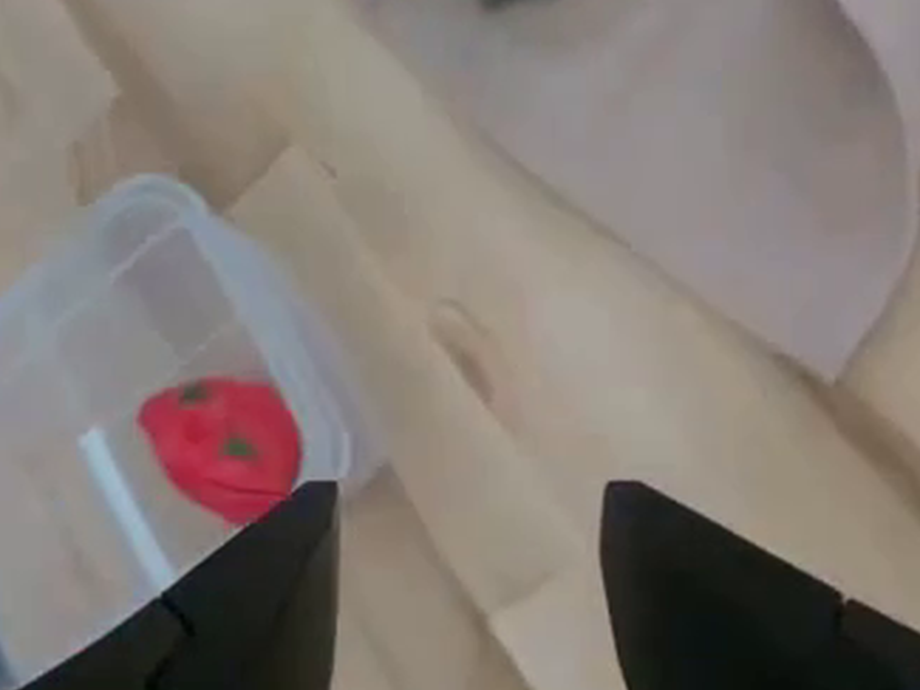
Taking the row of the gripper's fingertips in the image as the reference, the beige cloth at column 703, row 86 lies above it.
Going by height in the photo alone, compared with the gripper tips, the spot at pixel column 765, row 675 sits lower.
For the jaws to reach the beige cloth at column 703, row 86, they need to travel 9 cm to the right, 3 cm up and 21 cm forward.
